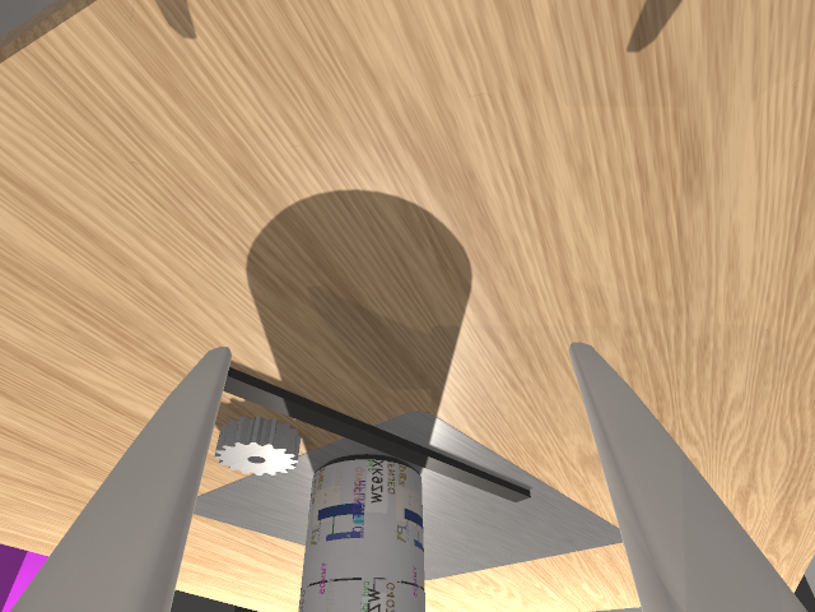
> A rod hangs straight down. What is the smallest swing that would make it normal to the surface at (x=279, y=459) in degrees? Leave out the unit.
1
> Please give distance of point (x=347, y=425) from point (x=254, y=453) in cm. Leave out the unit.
5
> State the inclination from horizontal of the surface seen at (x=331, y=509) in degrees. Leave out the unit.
90
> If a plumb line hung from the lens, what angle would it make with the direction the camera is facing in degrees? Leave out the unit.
50
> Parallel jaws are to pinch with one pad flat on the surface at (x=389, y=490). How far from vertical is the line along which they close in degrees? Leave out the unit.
90
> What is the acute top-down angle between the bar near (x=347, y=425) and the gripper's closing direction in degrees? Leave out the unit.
43
